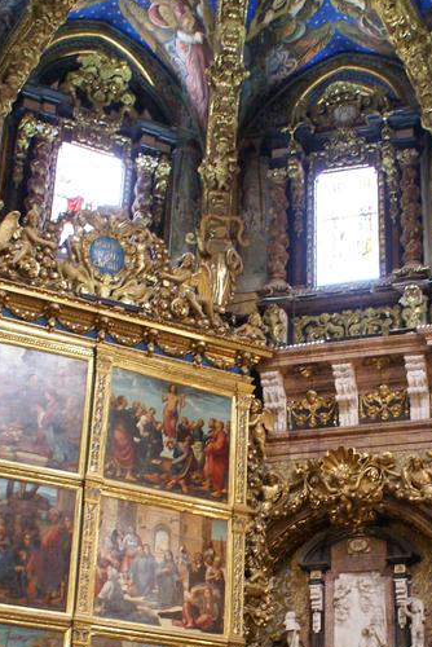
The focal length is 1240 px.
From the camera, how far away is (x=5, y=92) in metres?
19.4

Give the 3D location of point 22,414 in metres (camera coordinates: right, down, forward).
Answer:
(-2.71, 1.29, 17.62)

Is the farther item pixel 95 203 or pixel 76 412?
pixel 95 203

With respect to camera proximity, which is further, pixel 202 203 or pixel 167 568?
pixel 202 203

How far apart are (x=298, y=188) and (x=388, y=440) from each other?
5.14 meters

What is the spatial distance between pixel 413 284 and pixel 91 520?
6.51 m

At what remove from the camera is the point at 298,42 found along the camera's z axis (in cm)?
2230

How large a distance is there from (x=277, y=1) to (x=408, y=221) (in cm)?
448

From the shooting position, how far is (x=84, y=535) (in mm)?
17277

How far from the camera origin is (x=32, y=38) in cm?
1969

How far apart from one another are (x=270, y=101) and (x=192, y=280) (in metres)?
4.80

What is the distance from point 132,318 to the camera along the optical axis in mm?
18782

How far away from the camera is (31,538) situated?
55.5ft

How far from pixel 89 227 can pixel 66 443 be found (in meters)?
3.57

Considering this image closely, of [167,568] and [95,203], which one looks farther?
[95,203]

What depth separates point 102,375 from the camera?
18.4 m

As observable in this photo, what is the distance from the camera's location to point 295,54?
2246 cm

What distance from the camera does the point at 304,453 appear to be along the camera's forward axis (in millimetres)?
19582

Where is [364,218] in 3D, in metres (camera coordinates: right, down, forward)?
(2.55, -1.80, 21.49)

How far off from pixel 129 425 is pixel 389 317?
464cm

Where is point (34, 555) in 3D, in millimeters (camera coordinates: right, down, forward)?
(-2468, 3158, 16857)
